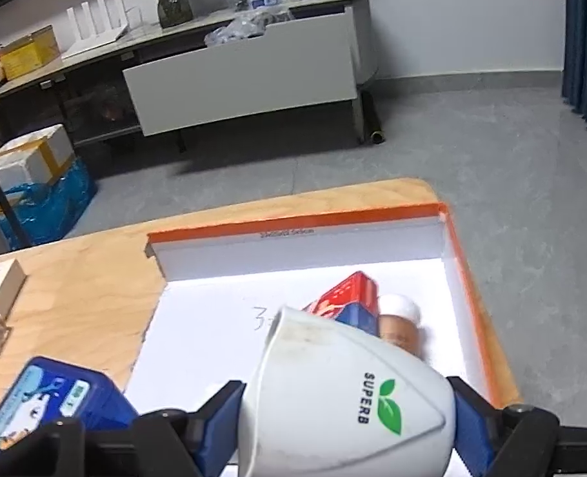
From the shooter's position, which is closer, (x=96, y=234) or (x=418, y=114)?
(x=96, y=234)

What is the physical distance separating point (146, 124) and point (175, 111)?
0.304 ft

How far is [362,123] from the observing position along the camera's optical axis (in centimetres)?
138.8

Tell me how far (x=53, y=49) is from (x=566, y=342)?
1821mm

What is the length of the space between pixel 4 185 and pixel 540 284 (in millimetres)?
1389

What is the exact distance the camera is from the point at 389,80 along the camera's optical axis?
1.655m

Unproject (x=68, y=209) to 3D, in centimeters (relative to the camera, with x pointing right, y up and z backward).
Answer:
(-68.4, 9.7, -135.1)

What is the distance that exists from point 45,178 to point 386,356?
1396 millimetres

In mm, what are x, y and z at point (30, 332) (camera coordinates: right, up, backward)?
(-236, -78, -379)

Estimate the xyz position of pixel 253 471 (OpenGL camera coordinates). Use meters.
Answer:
(-0.010, -0.055, -0.106)

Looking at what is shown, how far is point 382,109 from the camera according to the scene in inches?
63.24

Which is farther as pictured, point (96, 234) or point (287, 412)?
point (96, 234)

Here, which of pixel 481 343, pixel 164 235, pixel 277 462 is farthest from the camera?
pixel 164 235

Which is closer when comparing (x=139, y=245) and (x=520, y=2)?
(x=139, y=245)

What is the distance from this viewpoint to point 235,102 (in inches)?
48.84

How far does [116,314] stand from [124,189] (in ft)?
3.916

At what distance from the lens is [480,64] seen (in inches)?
61.99

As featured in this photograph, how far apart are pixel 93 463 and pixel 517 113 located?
1635 millimetres

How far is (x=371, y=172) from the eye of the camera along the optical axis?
1.262 metres

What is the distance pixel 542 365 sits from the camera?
0.678 metres

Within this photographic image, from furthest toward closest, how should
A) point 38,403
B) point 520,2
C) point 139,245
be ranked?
1. point 520,2
2. point 139,245
3. point 38,403

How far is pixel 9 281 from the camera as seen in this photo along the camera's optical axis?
1.391 ft

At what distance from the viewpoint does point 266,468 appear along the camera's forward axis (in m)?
0.105
